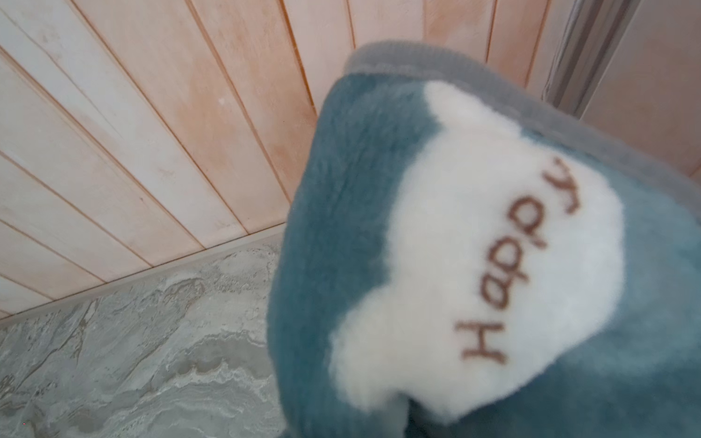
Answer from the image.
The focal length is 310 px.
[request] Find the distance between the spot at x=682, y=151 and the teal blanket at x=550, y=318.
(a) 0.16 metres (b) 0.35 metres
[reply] b
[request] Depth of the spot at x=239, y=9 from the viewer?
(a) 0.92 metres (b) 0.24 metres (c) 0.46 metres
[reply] b
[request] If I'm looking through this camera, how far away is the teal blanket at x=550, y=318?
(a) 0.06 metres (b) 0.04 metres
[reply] a
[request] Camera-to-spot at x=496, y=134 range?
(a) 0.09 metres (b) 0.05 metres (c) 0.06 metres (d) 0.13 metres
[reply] c
